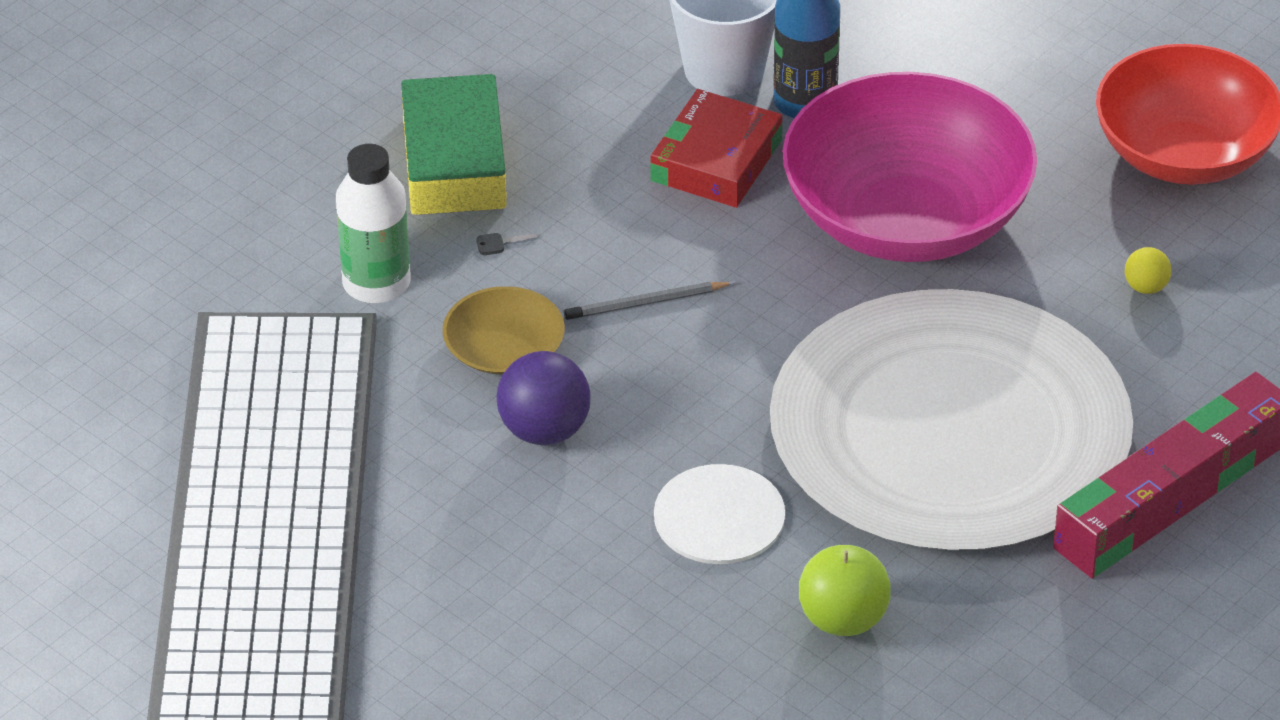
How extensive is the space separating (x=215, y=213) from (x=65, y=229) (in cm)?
11.2

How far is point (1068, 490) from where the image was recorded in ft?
9.807

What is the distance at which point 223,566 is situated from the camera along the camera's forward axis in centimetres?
293.8

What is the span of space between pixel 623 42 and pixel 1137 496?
2.102 ft

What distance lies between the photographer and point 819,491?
2987mm

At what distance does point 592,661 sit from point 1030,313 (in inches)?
17.72

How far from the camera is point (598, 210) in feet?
10.537

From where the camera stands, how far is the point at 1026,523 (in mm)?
2966

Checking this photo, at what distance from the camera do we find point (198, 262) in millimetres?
3175

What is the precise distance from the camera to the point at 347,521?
2970 millimetres

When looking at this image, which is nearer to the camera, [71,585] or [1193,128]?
[71,585]

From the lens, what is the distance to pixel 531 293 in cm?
312.2

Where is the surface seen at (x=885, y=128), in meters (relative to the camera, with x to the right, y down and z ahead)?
(0.186, -0.175, 3.239)

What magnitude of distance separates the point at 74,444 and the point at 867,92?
0.659m

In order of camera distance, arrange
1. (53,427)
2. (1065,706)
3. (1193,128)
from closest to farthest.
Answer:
(1065,706) → (53,427) → (1193,128)

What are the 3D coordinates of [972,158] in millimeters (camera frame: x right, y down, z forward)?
(251, -152, 3223)

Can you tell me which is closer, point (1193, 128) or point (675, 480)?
point (675, 480)

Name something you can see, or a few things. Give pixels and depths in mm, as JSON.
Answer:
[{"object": "pencil", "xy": [643, 299], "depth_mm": 3134}]
